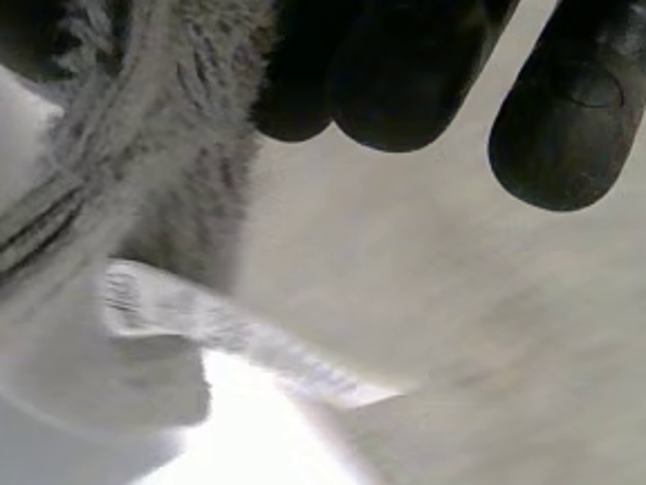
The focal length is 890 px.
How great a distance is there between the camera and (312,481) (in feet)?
1.88

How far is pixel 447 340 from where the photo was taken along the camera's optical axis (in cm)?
60.2

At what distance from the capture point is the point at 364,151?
1.967 ft

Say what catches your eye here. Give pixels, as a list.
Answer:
- white label [241,335]

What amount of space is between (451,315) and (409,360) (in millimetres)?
44

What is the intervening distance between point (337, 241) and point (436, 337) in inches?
3.67

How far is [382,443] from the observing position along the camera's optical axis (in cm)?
62.6

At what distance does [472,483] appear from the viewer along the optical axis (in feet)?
2.01

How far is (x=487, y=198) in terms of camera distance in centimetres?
58.1

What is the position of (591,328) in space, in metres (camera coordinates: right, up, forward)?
(0.170, -0.054, 0.573)

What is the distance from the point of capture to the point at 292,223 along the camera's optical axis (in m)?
0.62

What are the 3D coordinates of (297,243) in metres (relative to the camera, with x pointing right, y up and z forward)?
(-0.019, 0.000, 0.623)

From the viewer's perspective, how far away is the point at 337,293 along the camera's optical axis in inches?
24.39
